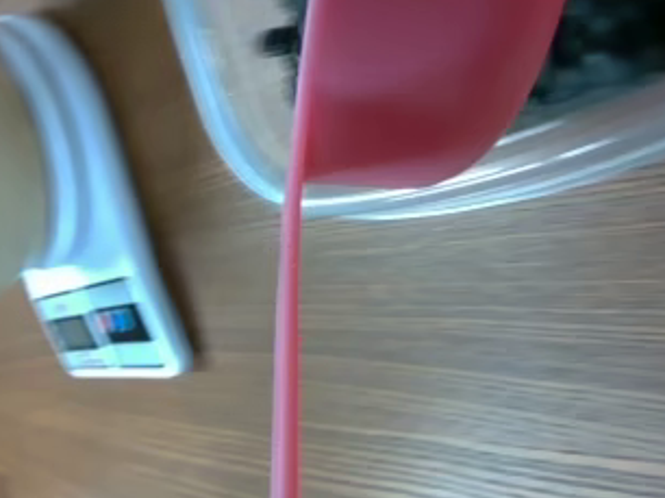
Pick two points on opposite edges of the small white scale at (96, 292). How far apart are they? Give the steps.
Actual size ≈ 21.3 cm
Edges: (4, 18), (128, 377)
Size in the image = sqrt((128 - 4)^2 + (377 - 18)^2) = 380 px
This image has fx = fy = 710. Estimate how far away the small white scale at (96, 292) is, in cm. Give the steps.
Distance = focal length * actual size / size in the image = 710 * 21.3 / 380 = 39.8 cm
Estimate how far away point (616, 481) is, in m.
0.227
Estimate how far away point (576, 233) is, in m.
0.210
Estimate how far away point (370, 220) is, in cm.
26.9
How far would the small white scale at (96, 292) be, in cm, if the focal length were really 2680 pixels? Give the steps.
Distance = focal length * actual size / size in the image = 2680 * 21.3 / 380 = 150.2 cm
